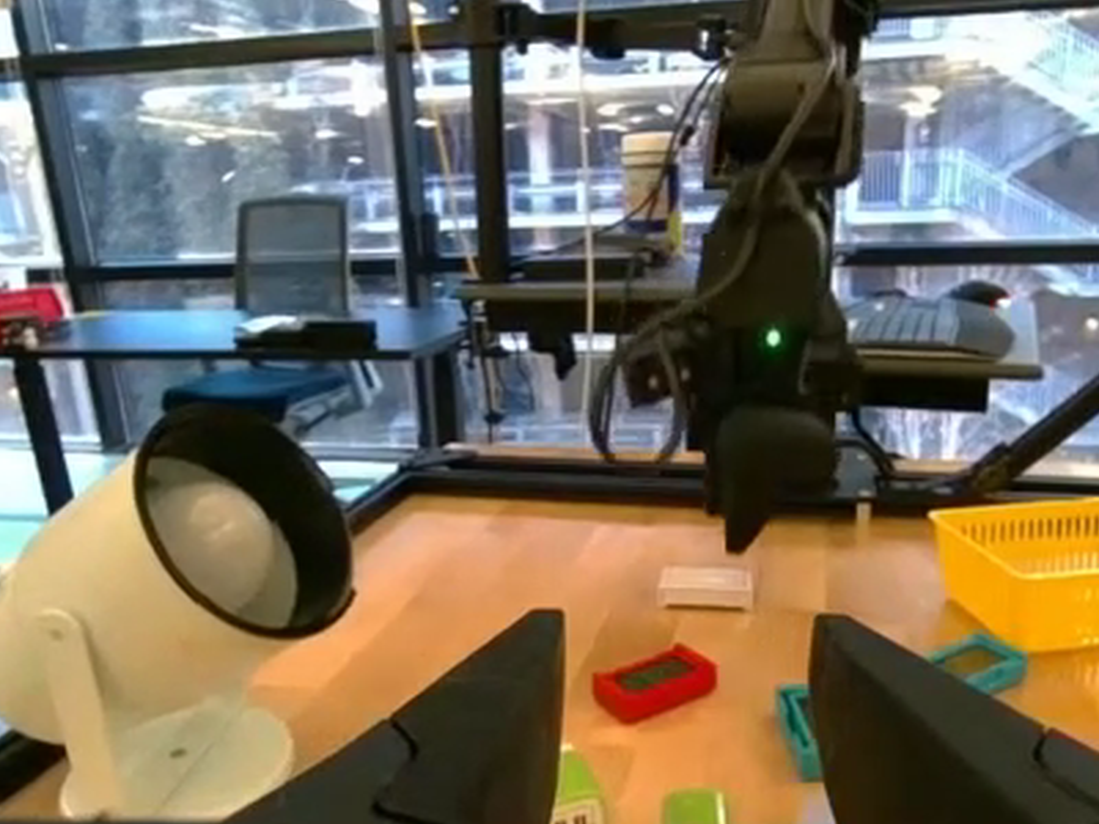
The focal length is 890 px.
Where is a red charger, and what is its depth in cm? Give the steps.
Position in the image: (638, 690)
Endpoints: (600, 704), (711, 664)
Apparent size = sqrt((711 - 600)**2 + (704 - 664)**2) = 118 px
True size ~ 6.7 cm
Depth = focal length * true size / apparent size = 890 * 6.7 / 118 = 50.5 cm
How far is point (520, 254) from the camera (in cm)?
133.4
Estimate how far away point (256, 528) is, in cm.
39.1
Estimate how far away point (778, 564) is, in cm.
66.6
